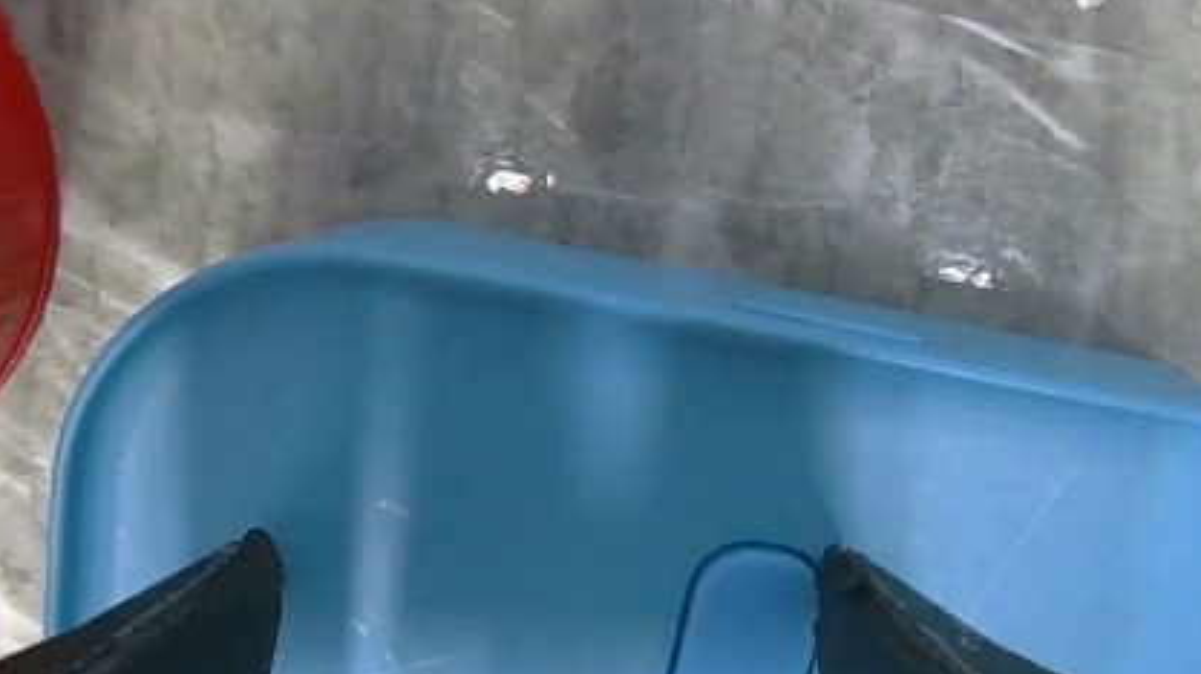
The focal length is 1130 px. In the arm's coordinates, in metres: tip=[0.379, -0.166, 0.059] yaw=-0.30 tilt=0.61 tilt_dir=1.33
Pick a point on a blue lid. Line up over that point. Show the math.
Blue lid: at (551, 479)
Where the gripper would land: (545, 566)
Offset right in the picture ≈ 0.002 m
Offset up in the picture ≈ 0.012 m
Picture right, in the arm's axes = (cos(yaw), sin(yaw)) = (cos(-0.30), sin(-0.30)) = (0.955, -0.296)
Picture up, in the arm's axes = (-sin(yaw), cos(yaw)) = (0.296, 0.955)
Move = offset right × picture right + offset up × picture up = 0.002 × (0.955, -0.296) + 0.012 × (0.296, 0.955) = (0.005, 0.011) m
Target = tip + move = (0.379, -0.166) + (0.005, 0.011) = (0.384, -0.155) m
Length of the move = √(0.005² + 0.011²) = 0.012 m
Already lined up (within 0.02 m)? 0.012 < 0.02, so yes
